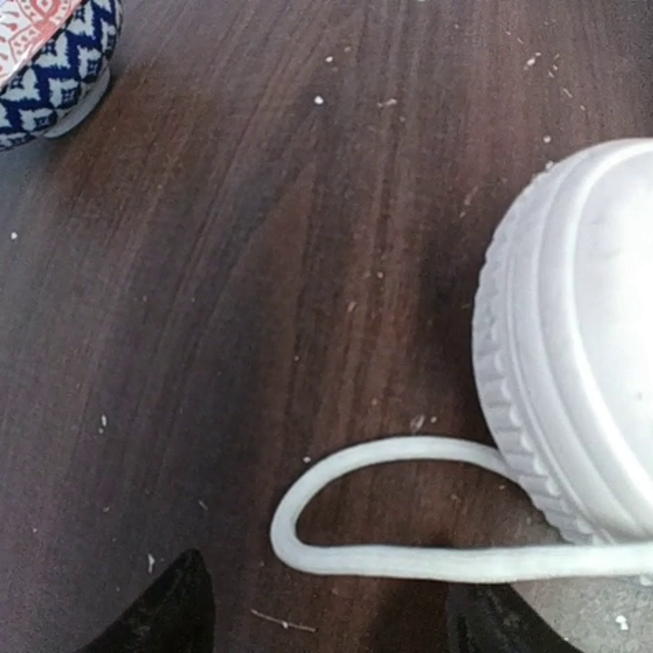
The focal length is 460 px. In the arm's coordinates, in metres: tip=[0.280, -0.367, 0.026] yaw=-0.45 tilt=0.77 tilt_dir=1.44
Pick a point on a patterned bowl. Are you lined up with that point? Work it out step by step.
Patterned bowl: pixel (29, 77)
Going straight down, the gripper lands at: (347, 565)
Gap right in the image ≈ -0.102 m
Gap up in the image ≈ 0.152 m
Image right, in the arm's axes = (cos(yaw), sin(yaw)) = (cos(-0.45), sin(-0.45)) = (0.900, -0.435)
Image up, in the arm's axes = (-sin(yaw), cos(yaw)) = (0.435, 0.900)
Move = gap right · image right + gap up · image up = -0.102 · (0.900, -0.435) + 0.152 · (0.435, 0.900) = (-0.026, 0.181) m
Goal = tip + move = (0.280, -0.367) + (-0.026, 0.181) = (0.254, -0.186) m
Length of the move = √((-0.026)² + 0.181²) = 0.183 m
Lined up (within 0.02 m)? 0.183 ≥ 0.02, so no
